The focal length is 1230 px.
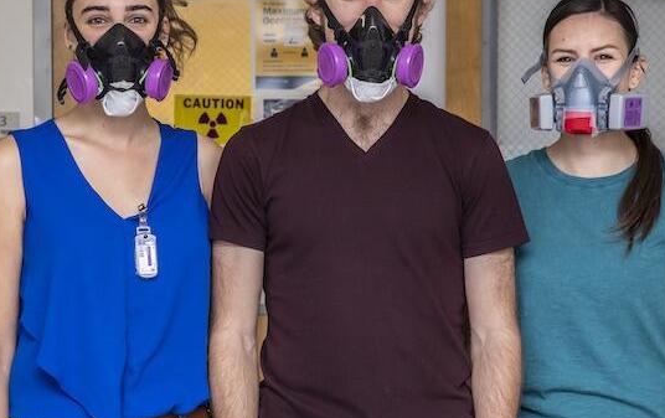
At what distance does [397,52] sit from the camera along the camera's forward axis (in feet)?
6.07

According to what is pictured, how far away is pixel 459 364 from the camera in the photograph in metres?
1.84

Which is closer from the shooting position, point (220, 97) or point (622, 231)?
point (622, 231)

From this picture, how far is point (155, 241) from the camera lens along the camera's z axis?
1833 mm

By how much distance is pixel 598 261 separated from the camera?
1945 millimetres

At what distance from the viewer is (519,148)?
3693mm

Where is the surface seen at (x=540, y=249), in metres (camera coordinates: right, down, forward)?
(0.33, 0.07, 1.98)

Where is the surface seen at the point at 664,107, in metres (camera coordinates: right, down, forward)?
(0.95, -0.29, 3.58)

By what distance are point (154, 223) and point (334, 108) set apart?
1.09ft

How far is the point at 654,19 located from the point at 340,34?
6.49 ft

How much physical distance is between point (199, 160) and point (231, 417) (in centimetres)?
42

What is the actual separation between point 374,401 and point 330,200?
30cm

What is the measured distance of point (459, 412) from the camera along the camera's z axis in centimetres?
183

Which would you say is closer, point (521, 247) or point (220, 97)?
point (521, 247)

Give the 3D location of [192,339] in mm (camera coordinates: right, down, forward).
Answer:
(-211, 197, 1846)

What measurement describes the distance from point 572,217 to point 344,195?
40cm

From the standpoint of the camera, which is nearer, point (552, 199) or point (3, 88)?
point (552, 199)

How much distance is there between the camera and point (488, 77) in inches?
143

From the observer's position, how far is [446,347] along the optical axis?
5.98 ft

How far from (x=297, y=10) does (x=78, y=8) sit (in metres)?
1.87

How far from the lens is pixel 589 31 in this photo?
6.69 feet
